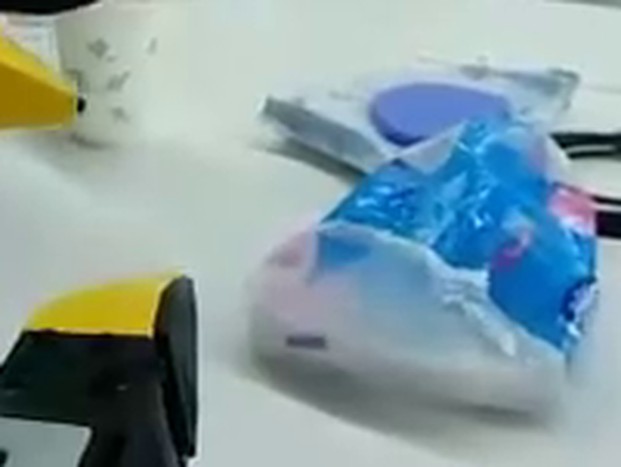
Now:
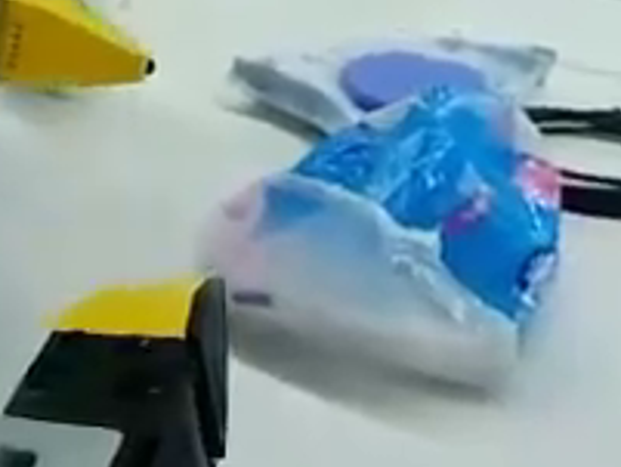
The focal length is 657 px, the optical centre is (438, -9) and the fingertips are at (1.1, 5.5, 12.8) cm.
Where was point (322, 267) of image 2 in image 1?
[374, 309]
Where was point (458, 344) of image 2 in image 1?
[509, 376]
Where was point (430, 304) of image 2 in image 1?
[481, 339]
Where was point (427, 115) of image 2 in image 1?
[468, 156]
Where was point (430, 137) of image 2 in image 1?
[474, 178]
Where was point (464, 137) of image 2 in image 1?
[503, 173]
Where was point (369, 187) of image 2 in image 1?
[417, 230]
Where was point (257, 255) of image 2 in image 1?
[310, 300]
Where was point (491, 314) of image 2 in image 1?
[539, 346]
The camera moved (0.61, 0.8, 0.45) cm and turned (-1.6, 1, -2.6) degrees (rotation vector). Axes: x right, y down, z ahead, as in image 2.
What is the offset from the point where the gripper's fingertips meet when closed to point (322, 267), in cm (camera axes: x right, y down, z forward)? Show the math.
Match in image 1: (374, 309)
Lens distortion: noticeable, but triangulation still works here
Without the rotation = (374, 309) rotated by (1.6, -1, 2.6) degrees = (350, 284)
Disparity in x = 350 - 322 = 28 px
Pixels from centre = 350 - 438 = -88 px
Depth = (focal length * move right - pixels from centre * move ahead) / disparity = (657 * 0.61 - (-88) * 0.45) / 28 = (400.77 - (-39.6)) / 28 = 440.37 / 28 = 15.7 cm
Right of the camera ≈ -3.0 cm
Down from the camera ≈ 7.2 cm
Offset = (right, down, depth) - fingertips = (-3.0, 7.2, 15.7) - (1.1, 5.5, 12.8) = (-4.1, 1.7, 2.9) cm
Between the fingers? no
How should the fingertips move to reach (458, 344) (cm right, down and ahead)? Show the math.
Match in image 1: (509, 376)
Lens distortion: too large to triangulate
Depth ≈ 15.1 cm
Right of the camera ≈ 0.5 cm
Down from the camera ≈ 9.1 cm
Offset = (right, down, depth) - fingertips = (0.5, 9.1, 15.1) - (1.1, 5.5, 12.8) = (-0.6, 3.6, 2.3) cm
Between the fingers? no
